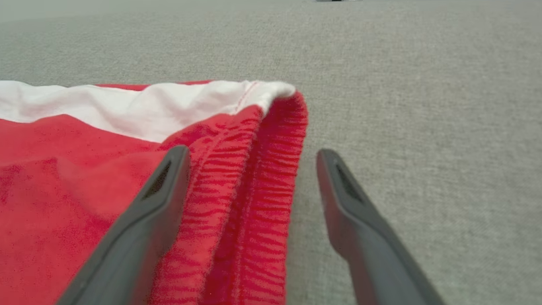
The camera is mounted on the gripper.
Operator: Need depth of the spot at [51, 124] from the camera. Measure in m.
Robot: Looks like 0.18 m.
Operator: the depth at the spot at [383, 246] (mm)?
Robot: I'd say 73 mm.
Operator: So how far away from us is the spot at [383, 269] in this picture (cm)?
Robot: Roughly 7 cm.
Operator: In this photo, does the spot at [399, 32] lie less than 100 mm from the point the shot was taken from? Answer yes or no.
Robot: no
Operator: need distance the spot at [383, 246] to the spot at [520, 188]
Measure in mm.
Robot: approx 96 mm
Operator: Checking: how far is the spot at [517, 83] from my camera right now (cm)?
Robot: Maybe 18 cm.
